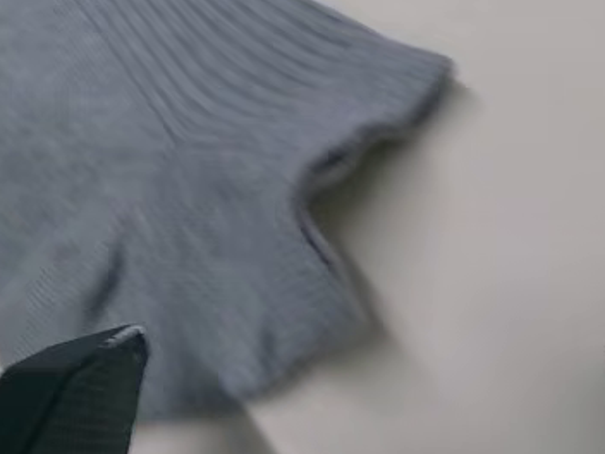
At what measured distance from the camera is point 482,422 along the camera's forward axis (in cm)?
10.5

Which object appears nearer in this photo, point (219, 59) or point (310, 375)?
point (310, 375)

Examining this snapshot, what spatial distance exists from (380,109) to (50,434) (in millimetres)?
82

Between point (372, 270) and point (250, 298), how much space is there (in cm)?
2.2

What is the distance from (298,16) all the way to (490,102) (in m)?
0.046

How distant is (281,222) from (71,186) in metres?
0.052

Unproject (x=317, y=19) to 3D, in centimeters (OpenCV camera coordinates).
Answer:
(0.3, -4.4, 14.6)

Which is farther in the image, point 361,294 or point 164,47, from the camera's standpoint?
point 164,47

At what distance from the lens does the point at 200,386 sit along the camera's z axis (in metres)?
0.113

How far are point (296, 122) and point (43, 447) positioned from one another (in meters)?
0.081

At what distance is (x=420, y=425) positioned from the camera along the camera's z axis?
0.107m

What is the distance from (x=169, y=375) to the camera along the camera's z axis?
116 millimetres

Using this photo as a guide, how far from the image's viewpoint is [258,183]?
0.122 meters

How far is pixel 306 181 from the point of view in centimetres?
11.5

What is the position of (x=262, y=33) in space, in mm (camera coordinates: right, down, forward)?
(-9, -41, 148)

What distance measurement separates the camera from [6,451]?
0.062 meters

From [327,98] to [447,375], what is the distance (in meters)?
0.058

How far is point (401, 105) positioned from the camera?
12.4 centimetres

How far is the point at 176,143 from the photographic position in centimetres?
13.9

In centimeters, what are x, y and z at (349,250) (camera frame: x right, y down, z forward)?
(0.9, 0.4, 12.1)

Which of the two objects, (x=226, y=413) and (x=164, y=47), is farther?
(x=164, y=47)
